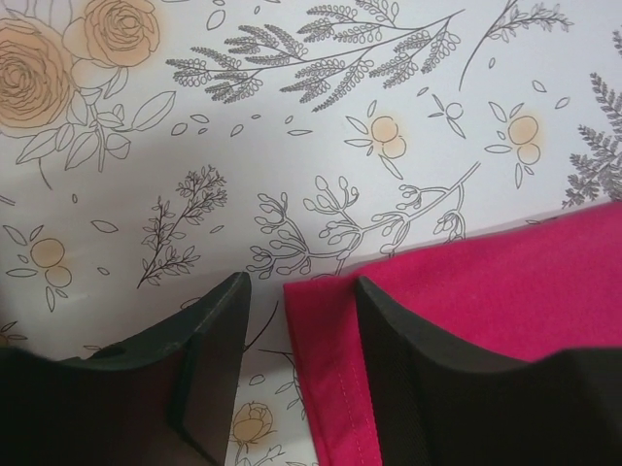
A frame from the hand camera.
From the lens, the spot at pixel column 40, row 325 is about fifteen centimetres away.
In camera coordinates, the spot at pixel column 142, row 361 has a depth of seven centimetres.
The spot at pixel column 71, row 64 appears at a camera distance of fourteen centimetres.
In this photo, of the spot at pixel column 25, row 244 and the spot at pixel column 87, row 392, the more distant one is the spot at pixel column 25, row 244.
